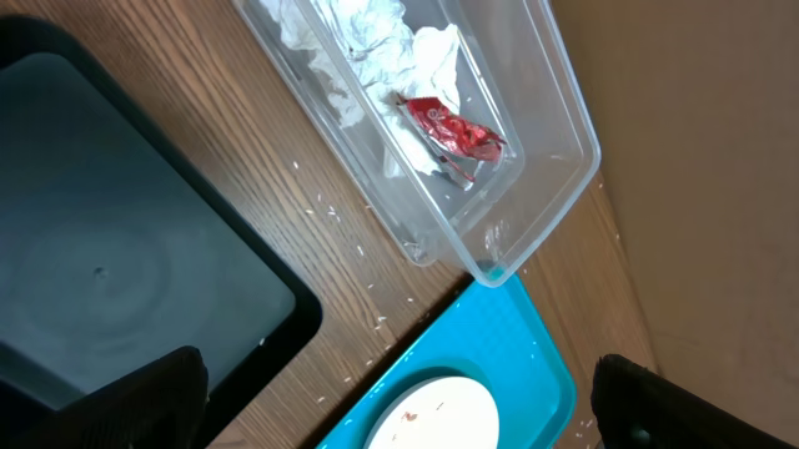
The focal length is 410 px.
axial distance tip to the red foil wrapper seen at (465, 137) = 12.5 inches
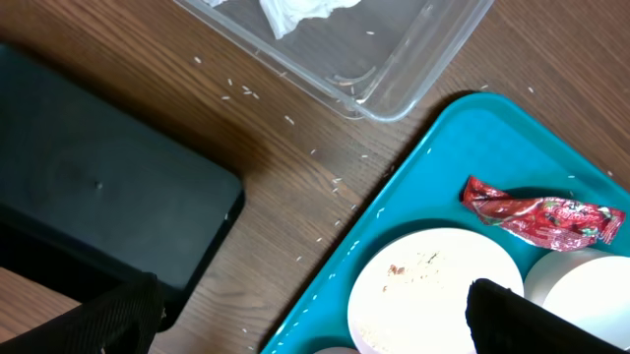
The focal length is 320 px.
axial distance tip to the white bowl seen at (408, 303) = 7.1 inches
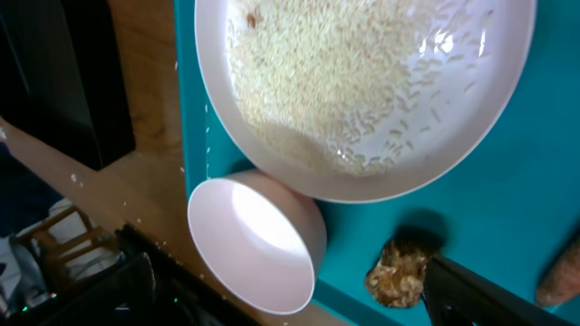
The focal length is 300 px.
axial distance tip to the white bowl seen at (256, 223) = 6.0 inches
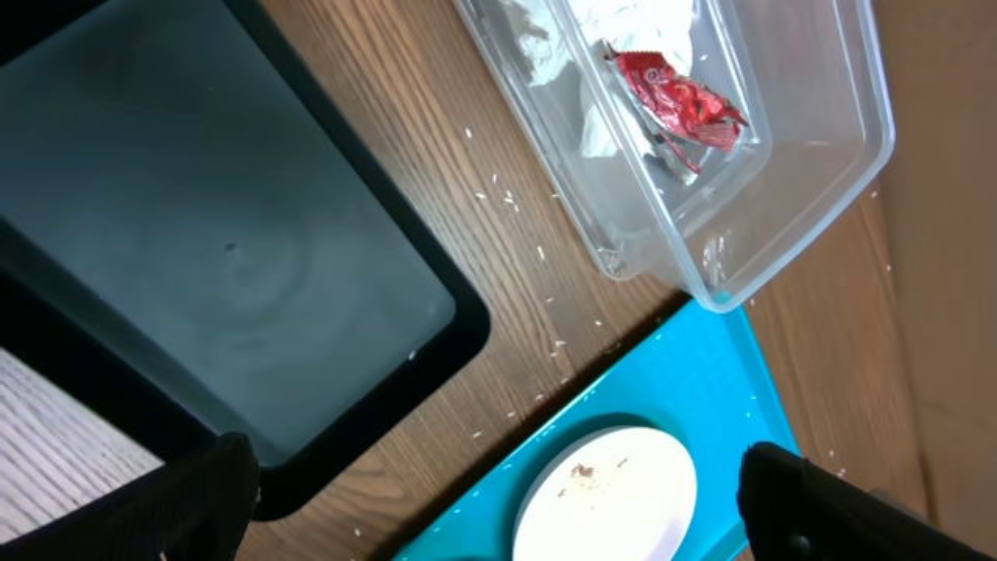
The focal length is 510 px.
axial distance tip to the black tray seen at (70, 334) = 6.0 inches
